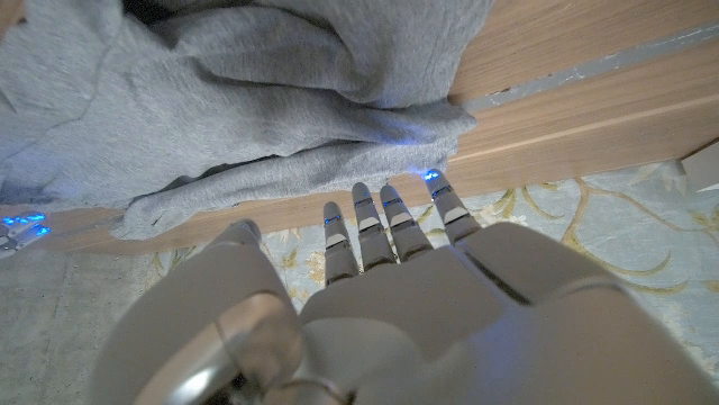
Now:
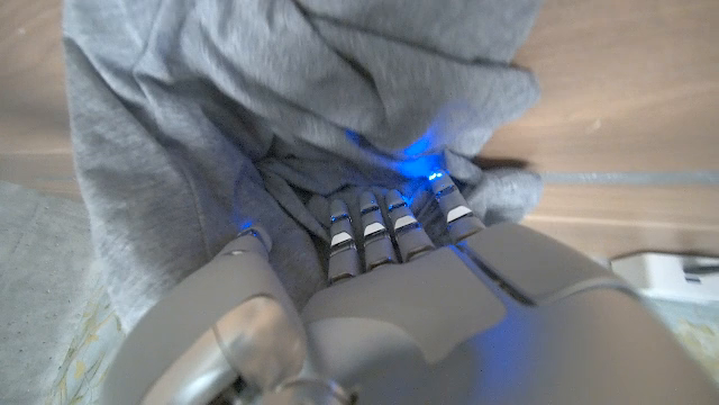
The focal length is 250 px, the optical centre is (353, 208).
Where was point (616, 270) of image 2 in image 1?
[689, 168]
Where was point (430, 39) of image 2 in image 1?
out of view
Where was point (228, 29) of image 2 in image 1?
out of view
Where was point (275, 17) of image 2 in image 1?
out of view
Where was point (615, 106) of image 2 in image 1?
out of view
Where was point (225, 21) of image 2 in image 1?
out of view
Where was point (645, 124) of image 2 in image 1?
out of view
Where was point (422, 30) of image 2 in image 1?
out of view
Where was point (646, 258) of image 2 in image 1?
out of view
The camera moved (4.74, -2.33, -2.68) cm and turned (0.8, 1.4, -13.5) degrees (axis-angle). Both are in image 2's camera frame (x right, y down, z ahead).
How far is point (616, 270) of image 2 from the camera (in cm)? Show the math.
Match in image 1: (689, 168)
Lens distortion: small
Corrected for the turn = (689, 168) rotated by (-0.8, -1.4, 13.5) degrees = (672, 249)
Parallax in x = 672 - 616 = 56 px
Pixels from centre = 672 - 353 = 319 px
Depth = (focal length * move right - pixels from centre * move ahead) / parallax = (250 * 4.74 - 319 * (-2.68)) / 56 = (1185 - (-854.92)) / 56 = 2039.92 / 56 = 36.4 cm
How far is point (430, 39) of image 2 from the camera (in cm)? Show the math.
Match in image 1: out of view, so can't triangulate
Depth ≈ 10.2 cm
